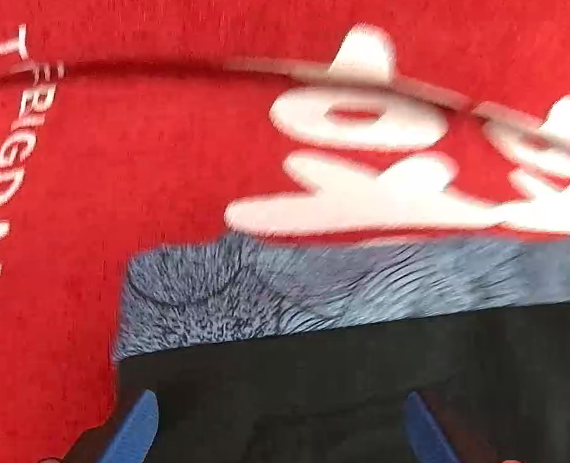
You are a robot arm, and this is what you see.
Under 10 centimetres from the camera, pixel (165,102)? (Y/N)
N
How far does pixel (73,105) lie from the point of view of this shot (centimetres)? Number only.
24.1
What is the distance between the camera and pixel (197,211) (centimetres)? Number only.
21.3
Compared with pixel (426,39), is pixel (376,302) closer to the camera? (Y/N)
Y
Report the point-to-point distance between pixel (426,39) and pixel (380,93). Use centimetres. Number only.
6.2
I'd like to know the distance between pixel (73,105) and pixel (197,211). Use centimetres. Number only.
13.7
